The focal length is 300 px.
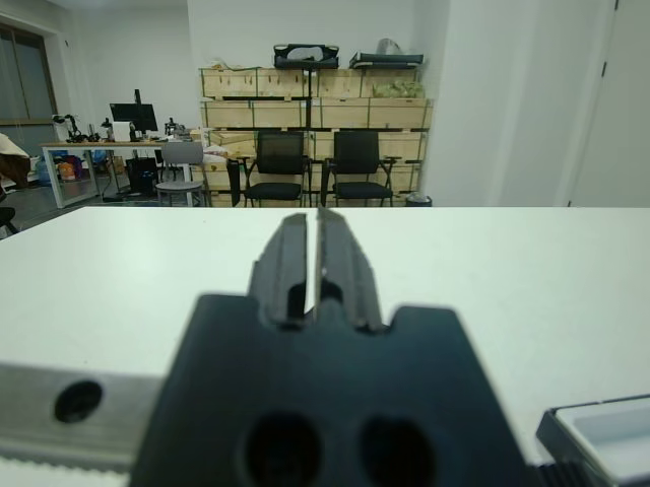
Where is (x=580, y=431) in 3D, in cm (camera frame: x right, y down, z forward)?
(15.1, 10.4, 16.0)

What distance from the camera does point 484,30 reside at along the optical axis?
2.077m

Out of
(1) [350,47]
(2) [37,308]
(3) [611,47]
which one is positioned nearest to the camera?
(2) [37,308]

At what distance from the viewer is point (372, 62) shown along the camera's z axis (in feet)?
7.910

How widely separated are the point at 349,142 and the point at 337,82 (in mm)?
536

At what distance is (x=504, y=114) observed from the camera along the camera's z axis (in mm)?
2230

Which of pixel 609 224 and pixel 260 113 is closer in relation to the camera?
pixel 609 224

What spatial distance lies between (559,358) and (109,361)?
0.373m

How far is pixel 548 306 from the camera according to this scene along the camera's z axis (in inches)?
12.36

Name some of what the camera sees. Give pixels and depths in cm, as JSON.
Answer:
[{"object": "monitor", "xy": [133, 116], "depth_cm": 301.4}, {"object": "box", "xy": [599, 431], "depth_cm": 16.3}]

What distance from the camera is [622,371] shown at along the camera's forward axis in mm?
227

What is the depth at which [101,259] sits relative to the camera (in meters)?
0.438

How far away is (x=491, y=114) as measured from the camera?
225.1cm

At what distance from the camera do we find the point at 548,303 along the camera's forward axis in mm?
318

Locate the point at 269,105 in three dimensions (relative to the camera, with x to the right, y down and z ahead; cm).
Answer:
(-30.8, -114.2, 243.8)

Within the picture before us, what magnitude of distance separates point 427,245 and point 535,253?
15.1 centimetres

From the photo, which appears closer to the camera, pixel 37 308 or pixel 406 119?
pixel 37 308

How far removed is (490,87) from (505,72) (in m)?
0.130
